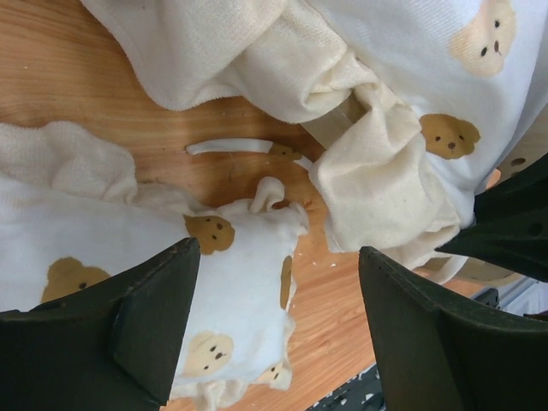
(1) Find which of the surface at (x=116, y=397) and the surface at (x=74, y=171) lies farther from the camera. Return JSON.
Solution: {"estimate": "surface at (x=74, y=171)"}
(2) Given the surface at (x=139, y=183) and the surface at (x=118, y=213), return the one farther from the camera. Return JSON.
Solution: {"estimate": "surface at (x=139, y=183)"}
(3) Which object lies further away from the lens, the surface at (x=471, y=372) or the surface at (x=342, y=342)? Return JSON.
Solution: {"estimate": "surface at (x=342, y=342)"}
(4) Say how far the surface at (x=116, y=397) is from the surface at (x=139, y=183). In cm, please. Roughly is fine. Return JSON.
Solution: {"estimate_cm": 17}
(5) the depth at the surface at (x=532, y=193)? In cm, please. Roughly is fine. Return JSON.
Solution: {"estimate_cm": 21}
